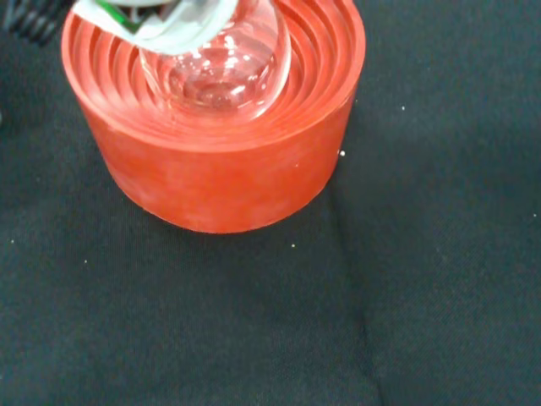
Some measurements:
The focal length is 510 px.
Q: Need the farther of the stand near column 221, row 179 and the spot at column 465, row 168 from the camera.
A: the spot at column 465, row 168
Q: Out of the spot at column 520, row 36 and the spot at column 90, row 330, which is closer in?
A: the spot at column 90, row 330
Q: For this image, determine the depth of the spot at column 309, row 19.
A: 7.0 in
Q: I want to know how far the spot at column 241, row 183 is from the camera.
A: 6.2 in
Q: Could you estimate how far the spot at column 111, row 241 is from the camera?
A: 7.1 in
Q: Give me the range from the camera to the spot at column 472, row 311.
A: 6.9 in
